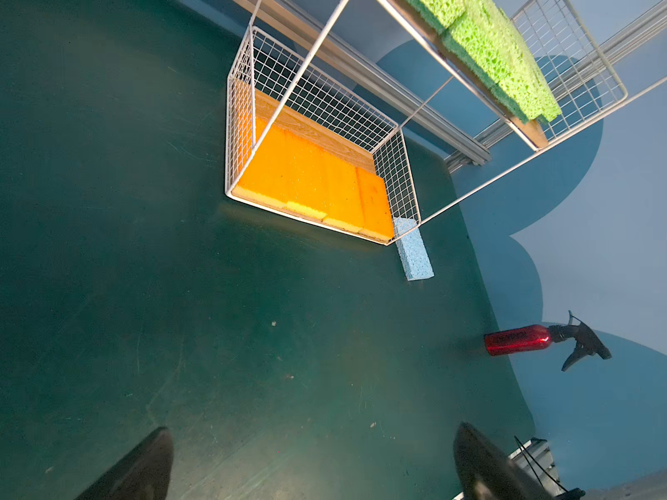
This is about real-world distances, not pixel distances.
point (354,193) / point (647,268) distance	23.4 in
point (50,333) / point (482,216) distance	33.9 in
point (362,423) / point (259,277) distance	8.6 in
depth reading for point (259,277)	13.0 in
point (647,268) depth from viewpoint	22.9 in
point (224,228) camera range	12.8 in
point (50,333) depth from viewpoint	7.8 in
